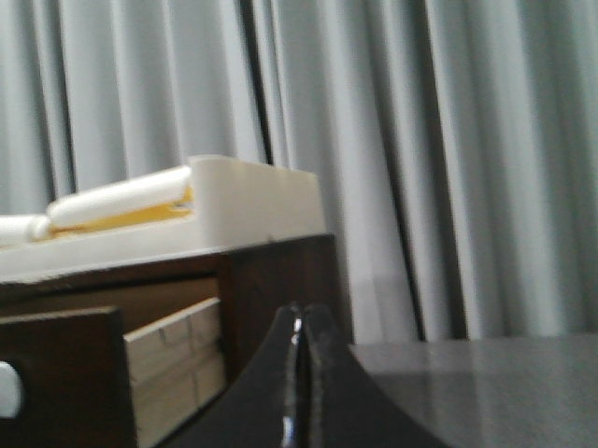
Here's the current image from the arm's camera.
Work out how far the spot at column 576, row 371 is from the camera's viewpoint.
around 56.5 centimetres

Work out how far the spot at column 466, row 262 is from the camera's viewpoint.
around 75.0 centimetres

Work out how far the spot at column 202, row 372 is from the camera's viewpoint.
around 28.3 centimetres

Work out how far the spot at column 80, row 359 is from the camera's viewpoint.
around 22.8 centimetres

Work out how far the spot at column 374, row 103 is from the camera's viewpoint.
around 82.3 centimetres

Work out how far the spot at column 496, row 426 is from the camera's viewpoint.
around 45.4 centimetres

